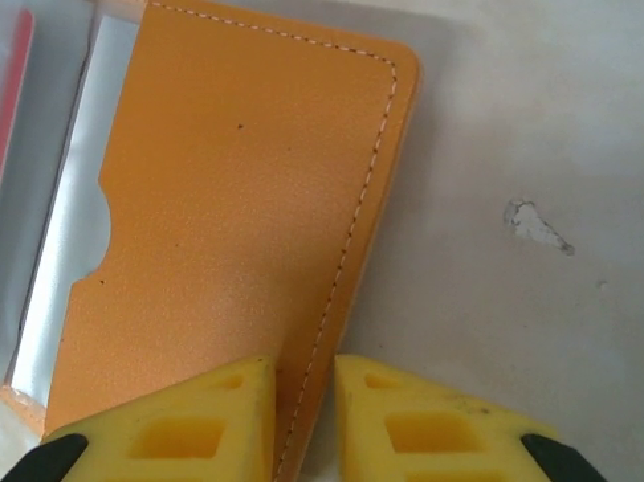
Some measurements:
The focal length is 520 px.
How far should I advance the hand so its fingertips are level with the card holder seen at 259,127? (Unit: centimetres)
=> 2.0 centimetres.
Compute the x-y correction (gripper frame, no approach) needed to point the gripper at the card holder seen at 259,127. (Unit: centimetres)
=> 0.8 centimetres left, then 4.1 centimetres up.
